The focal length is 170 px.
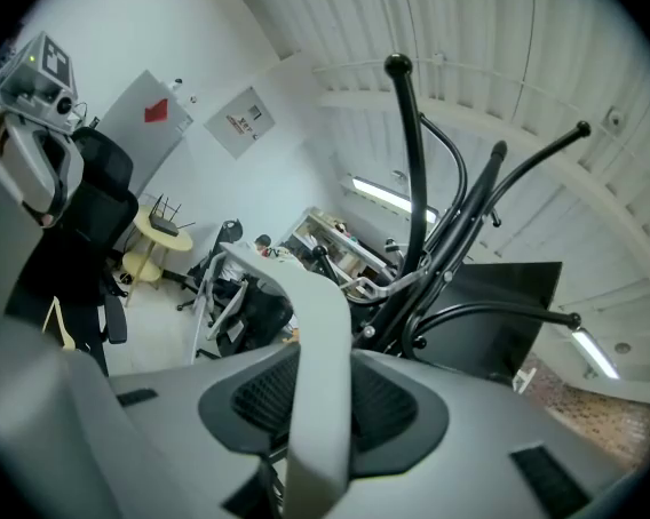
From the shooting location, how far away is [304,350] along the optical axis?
9.9 centimetres

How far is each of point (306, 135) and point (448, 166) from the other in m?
1.683

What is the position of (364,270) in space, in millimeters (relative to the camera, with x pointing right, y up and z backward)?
(682, -189, -2937)

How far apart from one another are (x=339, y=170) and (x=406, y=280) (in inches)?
124.14

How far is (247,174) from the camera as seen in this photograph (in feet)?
5.645

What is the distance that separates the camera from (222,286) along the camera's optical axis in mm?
1658

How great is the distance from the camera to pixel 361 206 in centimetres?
323.4

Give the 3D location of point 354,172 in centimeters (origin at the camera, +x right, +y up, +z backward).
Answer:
(51.1, 153.8, -281.2)

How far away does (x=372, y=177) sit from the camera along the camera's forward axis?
8.532ft

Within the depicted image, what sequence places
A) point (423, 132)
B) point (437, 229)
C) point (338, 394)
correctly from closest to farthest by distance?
point (338, 394) → point (437, 229) → point (423, 132)

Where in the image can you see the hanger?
[308,310]

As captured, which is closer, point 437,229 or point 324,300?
point 324,300

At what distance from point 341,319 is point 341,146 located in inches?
116.39

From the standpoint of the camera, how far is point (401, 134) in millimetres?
1520

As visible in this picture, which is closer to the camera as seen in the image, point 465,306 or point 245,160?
point 465,306

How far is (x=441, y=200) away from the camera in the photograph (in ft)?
6.207

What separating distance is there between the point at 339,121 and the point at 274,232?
6.076 feet

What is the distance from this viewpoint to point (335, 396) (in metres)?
0.079
